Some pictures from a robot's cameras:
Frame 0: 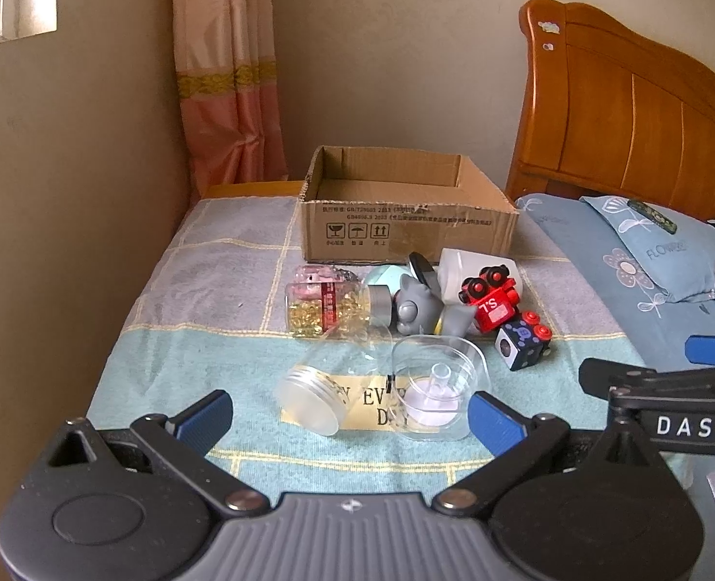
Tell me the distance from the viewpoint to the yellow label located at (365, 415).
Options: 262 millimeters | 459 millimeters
262 millimeters
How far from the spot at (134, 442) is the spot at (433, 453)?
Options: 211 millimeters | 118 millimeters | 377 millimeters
211 millimeters
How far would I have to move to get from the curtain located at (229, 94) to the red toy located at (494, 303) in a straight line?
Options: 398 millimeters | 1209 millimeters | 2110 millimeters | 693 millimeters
693 millimeters
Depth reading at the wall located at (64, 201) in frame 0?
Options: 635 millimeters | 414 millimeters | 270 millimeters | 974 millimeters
414 millimeters
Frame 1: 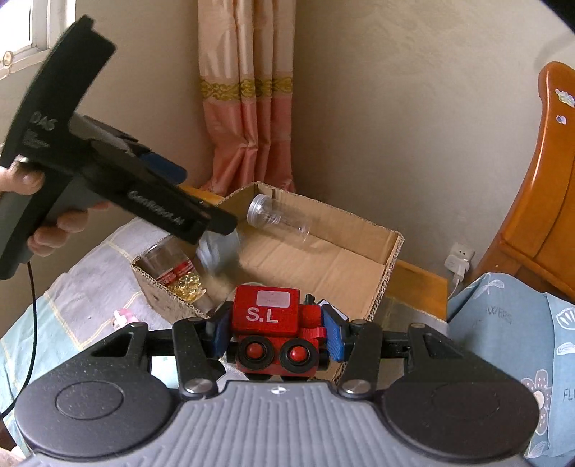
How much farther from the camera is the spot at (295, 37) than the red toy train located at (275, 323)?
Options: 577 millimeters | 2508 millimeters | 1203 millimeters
577 millimeters
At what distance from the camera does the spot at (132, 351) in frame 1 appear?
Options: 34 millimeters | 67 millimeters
67 millimeters
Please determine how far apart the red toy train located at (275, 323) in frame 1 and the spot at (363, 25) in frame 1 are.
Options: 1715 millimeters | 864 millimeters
864 millimeters
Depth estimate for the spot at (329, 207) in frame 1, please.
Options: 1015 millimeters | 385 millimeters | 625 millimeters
385 millimeters
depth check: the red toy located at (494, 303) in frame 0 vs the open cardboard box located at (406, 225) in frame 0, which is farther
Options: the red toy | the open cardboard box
the open cardboard box
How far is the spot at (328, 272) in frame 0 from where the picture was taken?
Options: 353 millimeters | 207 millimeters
353 millimeters
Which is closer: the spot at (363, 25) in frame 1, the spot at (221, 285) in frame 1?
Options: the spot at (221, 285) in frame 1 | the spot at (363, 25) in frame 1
the spot at (221, 285) in frame 1
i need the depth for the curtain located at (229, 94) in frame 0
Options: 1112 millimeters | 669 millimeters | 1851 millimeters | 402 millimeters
669 millimeters
